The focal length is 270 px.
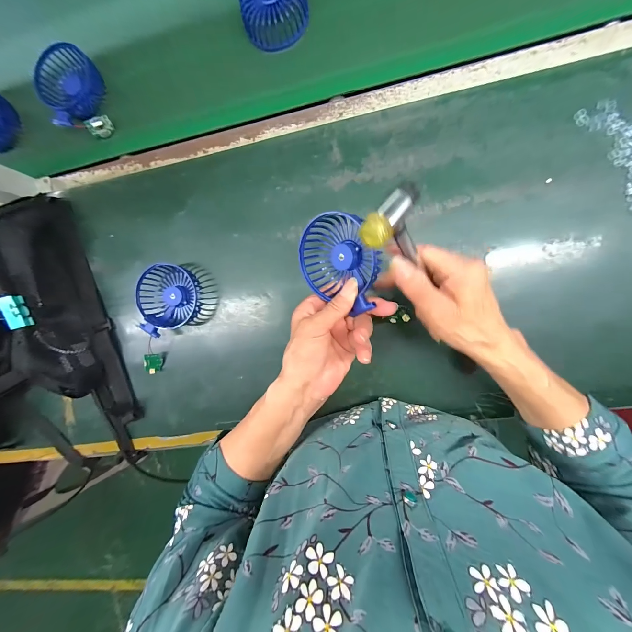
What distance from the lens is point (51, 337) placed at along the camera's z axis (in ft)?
1.240

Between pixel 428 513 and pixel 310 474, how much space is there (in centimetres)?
11.0

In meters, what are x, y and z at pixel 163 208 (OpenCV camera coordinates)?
(-0.211, -0.149, 0.371)

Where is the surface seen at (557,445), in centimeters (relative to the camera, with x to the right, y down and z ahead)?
(22.8, 12.2, 25.3)

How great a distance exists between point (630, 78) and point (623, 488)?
429mm

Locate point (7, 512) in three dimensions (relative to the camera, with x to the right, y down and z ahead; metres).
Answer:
(-0.830, 0.529, 0.720)

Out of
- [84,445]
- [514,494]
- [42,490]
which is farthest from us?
[42,490]

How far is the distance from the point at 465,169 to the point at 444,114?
67 millimetres

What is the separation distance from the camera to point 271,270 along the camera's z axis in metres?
0.371

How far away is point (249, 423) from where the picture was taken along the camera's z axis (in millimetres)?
290

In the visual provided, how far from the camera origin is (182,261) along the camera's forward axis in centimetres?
39.3

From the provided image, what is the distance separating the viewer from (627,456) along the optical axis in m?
0.229

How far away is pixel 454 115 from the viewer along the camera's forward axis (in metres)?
0.311

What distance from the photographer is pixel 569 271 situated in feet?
1.062

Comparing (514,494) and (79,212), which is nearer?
(514,494)

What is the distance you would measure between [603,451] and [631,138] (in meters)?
0.341

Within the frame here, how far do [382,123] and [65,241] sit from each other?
18.58 inches

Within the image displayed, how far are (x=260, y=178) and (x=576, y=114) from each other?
0.377 meters

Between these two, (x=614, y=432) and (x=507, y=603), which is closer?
(x=507, y=603)

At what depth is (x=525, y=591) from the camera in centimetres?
16.7

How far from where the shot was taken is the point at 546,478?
231 millimetres

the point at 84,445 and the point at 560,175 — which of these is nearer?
the point at 560,175

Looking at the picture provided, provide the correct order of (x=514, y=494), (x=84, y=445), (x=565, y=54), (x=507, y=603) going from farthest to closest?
(x=84, y=445) → (x=565, y=54) → (x=514, y=494) → (x=507, y=603)
